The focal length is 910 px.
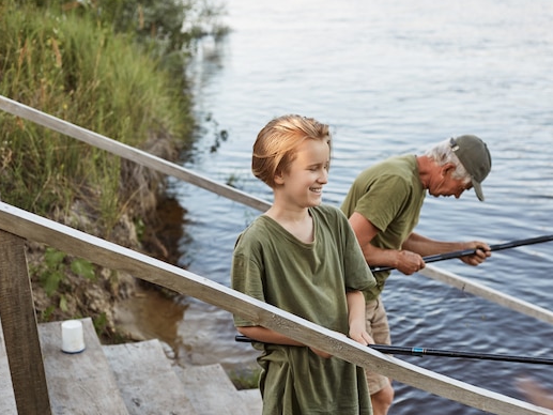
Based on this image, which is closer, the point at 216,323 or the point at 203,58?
the point at 216,323

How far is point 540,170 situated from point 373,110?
419cm

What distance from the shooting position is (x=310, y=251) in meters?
3.00

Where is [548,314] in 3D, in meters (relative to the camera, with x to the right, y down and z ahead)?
(1.65, 0.65, 5.52)

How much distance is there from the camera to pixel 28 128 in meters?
6.28

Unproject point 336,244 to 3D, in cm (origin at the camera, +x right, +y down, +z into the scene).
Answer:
(21, 13, 315)

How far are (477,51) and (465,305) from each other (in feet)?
40.2

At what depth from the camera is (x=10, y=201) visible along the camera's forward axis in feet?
18.3

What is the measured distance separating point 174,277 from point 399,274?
17.9 feet

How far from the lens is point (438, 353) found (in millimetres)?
3142

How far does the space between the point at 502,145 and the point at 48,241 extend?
951cm

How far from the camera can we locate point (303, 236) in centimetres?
303

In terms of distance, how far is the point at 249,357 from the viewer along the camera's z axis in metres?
6.14

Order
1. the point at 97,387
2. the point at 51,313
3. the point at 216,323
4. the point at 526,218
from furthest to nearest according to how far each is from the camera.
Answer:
the point at 526,218
the point at 216,323
the point at 51,313
the point at 97,387

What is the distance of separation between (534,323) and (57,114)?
3.79m

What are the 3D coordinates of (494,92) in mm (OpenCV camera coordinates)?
(3424, -1804, 14282)

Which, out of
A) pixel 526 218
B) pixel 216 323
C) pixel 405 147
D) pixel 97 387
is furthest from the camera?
pixel 405 147

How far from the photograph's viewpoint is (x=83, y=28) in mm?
8661

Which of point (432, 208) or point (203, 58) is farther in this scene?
point (203, 58)

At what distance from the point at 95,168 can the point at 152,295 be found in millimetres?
1072

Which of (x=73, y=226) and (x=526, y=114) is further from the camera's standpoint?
(x=526, y=114)

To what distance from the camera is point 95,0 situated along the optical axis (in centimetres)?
1059

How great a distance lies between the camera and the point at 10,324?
8.08 ft
